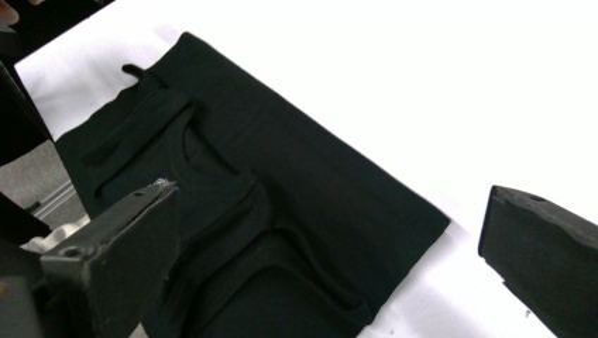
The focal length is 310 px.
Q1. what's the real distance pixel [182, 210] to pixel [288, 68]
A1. 17.9 centimetres.

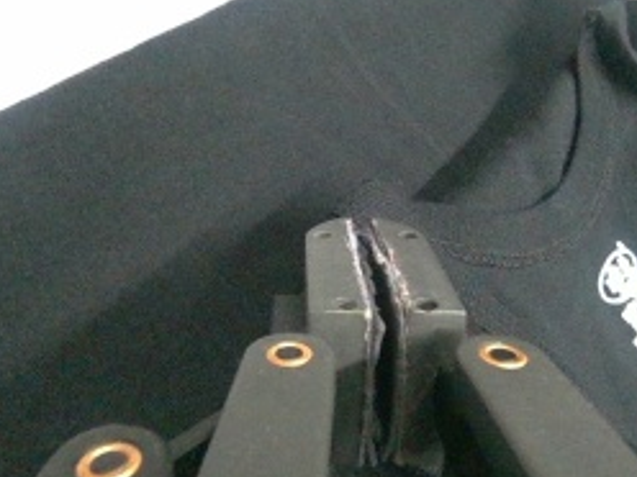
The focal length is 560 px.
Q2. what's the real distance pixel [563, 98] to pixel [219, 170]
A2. 12.1 centimetres.

